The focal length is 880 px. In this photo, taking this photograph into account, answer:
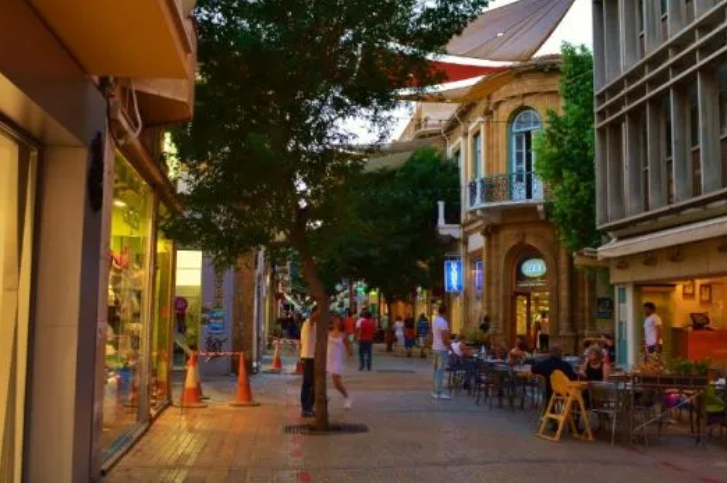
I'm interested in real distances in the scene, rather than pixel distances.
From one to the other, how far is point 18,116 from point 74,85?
30.4 inches

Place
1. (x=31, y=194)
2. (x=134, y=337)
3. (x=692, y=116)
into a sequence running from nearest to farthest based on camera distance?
1. (x=31, y=194)
2. (x=134, y=337)
3. (x=692, y=116)

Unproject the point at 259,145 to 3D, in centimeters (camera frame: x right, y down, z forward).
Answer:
(-133, -123, 1122)

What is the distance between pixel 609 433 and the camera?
39.9 ft

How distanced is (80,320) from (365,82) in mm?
6279

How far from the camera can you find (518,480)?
28.0 ft

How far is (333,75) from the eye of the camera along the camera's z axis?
12121 mm

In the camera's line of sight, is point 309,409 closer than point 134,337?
No

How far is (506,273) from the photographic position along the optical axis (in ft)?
105

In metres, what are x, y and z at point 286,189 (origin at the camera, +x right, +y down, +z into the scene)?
(-1.08, -0.72, 12.27)

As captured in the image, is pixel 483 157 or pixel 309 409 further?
pixel 483 157

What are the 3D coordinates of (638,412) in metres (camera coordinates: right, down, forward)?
(4.06, 2.53, 13.09)

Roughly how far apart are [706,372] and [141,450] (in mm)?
7438

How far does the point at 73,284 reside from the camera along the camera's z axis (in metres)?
7.07

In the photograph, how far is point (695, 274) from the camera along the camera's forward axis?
15.9m

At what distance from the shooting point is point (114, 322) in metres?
10.2

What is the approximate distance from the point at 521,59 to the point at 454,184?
17572mm

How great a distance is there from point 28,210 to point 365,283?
31791mm

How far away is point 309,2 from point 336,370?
19.4 ft

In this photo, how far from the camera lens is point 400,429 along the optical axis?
12.4 m

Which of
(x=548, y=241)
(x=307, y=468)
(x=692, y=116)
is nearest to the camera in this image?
(x=307, y=468)

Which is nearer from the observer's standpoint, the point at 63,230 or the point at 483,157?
the point at 63,230

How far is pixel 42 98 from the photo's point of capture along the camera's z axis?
20.1ft
